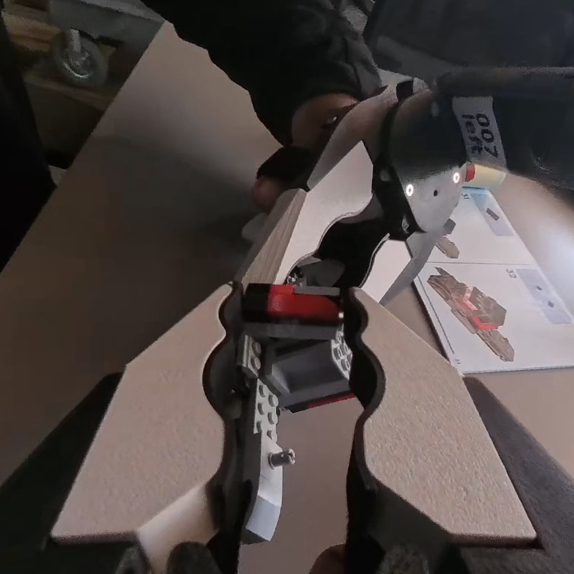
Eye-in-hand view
Q1. How far from the beige table seen at (x=124, y=209) is the open instruction booklet seen at (x=501, y=317), in millimeters? A rough figure will do.
A1. 274 millimetres.

Q2. Pick the farther one: the open instruction booklet seen at (x=501, y=317) or the surface at (x=104, y=124).
A2. The surface at (x=104, y=124).

Q3. Is the surface at (x=199, y=405) set back farther from the camera than the beige table seen at (x=124, y=209)?
A3. No.

Q4. Tell me if the surface at (x=67, y=324) is nearer to the camera than 100 millimetres.
A4. No.

Q5. Looking at this photo, what's the depth of the surface at (x=360, y=503), in millimeters? A rough figure will do.
A5. 72 millimetres.

Q6. checking depth order, the surface at (x=48, y=236) or the surface at (x=268, y=175) nearer the camera?
A6. The surface at (x=268, y=175).

Q7. what's the real distance the surface at (x=199, y=405) to the surface at (x=268, y=175)
Give it in millimeters. A rough figure will do.
A7. 157 millimetres.

